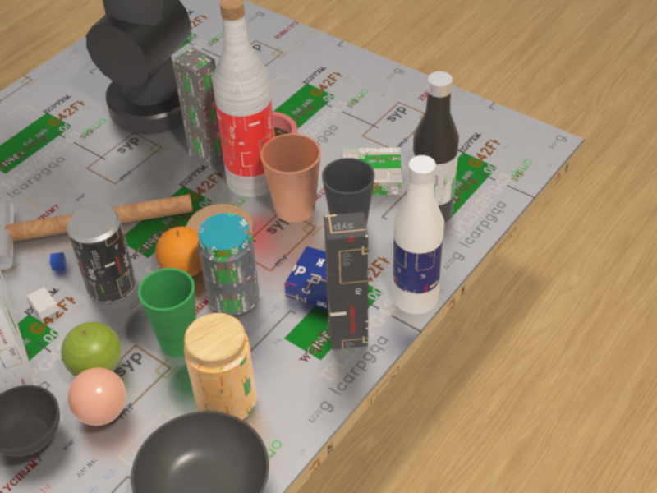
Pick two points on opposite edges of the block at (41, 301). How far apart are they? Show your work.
Physical size ≈ 3.9 cm
Edge pixels: (35, 290), (49, 315)
Size in the image = √((49 − 35)² + (315 − 290)²) = 29 px
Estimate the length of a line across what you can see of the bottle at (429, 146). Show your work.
Physical size ≈ 5.7 cm
Edge pixels: (413, 145), (458, 148)
Size in the image = √((458 − 413)² + (148 − 145)²) = 45 px
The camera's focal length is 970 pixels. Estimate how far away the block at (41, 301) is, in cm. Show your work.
Depth = focal length × physical size ÷ size in the image = 970 × 3.9 ÷ 29 = 130.4 cm
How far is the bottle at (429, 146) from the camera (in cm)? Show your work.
Depth = focal length × physical size ÷ size in the image = 970 × 5.7 ÷ 45 = 122.9 cm
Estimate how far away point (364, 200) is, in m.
1.29
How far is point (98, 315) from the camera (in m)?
1.26
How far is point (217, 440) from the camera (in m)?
1.11
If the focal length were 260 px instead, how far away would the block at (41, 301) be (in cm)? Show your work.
Depth = focal length × physical size ÷ size in the image = 260 × 3.9 ÷ 29 = 35.0 cm
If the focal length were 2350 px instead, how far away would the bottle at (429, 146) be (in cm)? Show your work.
Depth = focal length × physical size ÷ size in the image = 2350 × 5.7 ÷ 45 = 297.7 cm
